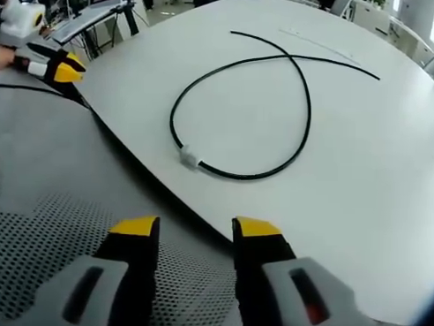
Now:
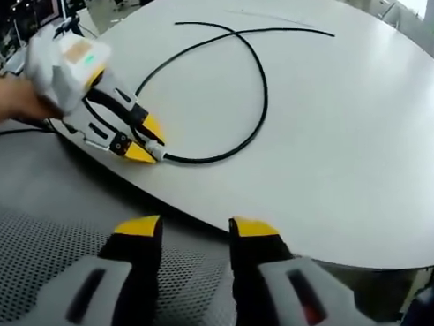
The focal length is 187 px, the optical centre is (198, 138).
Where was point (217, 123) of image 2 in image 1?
[258, 143]
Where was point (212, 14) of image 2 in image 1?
[267, 31]
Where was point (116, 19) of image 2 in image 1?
[167, 13]
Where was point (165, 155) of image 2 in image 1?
[200, 163]
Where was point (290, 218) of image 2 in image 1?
[304, 250]
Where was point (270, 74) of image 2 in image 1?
[314, 104]
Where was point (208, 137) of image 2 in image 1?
[247, 155]
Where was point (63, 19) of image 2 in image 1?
[119, 1]
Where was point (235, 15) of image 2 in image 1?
[290, 37]
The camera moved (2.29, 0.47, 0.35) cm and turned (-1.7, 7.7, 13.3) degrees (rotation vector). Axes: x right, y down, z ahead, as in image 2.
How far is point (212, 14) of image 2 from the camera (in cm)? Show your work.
In image 1: (267, 31)
Lens distortion: too large to triangulate
Depth by eye ≈ 50.9 cm
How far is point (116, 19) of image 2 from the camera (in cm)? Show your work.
In image 1: (167, 13)
Lens distortion: too large to triangulate
Depth by eye ≈ 298.4 cm
